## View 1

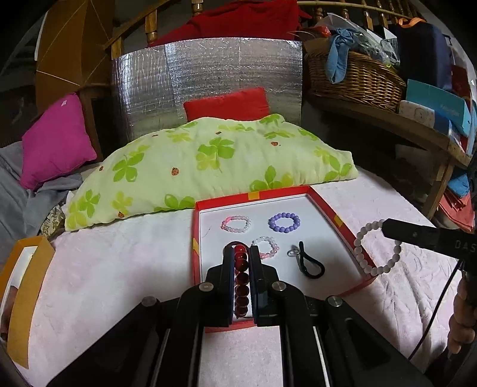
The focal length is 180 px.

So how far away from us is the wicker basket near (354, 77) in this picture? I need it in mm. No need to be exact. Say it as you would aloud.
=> Four hundred sixty-one millimetres.
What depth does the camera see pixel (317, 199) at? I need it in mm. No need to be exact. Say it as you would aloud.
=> Three hundred eighty millimetres.
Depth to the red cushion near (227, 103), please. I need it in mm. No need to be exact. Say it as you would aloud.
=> Seven hundred eighty-seven millimetres.
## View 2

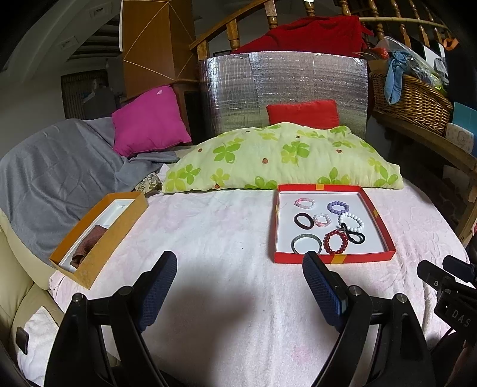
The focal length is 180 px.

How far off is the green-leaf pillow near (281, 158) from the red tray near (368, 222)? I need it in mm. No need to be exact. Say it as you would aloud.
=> Three hundred twenty-five millimetres.
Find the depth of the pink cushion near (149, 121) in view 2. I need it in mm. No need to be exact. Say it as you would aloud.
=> Seven hundred thirty-two millimetres.
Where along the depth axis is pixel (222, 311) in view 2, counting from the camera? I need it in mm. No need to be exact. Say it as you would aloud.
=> Two hundred sixty-six millimetres.
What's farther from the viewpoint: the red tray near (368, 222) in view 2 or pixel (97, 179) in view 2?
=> Pixel (97, 179) in view 2.
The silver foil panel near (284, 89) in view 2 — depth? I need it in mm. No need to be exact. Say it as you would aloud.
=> Eight hundred ninety millimetres.
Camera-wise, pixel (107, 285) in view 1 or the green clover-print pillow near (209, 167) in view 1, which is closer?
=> Pixel (107, 285) in view 1.
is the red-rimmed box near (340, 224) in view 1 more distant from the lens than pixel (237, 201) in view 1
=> No.
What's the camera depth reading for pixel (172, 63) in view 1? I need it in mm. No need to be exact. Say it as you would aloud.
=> Six hundred sixty-six millimetres.
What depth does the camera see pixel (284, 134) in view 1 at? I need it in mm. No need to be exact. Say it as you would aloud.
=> Four hundred eighty-eight millimetres.
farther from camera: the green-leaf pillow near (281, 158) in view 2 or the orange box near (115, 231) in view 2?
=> The green-leaf pillow.
